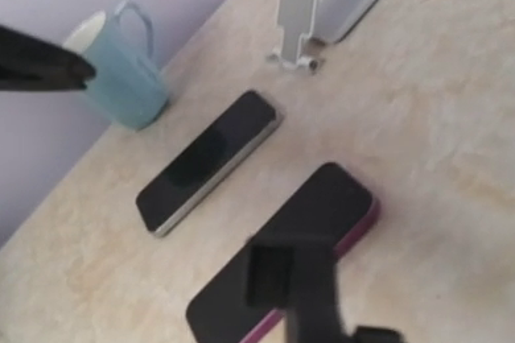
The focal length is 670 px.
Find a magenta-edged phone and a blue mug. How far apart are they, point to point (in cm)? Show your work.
Magenta-edged phone: pixel (312, 210), depth: about 43.0 cm
Blue mug: pixel (123, 82), depth: about 67.4 cm
Gap in the image plane: about 18.7 cm
Depth gap = 67.4 - 43.0 = 24.4 cm
Distance = sqrt(gap in the image plane^2 + depth gap^2) = sqrt(18.7^2 + 24.4^2) = 30.7 cm
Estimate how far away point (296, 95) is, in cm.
55.6
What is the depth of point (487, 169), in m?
0.365
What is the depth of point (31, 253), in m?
0.702
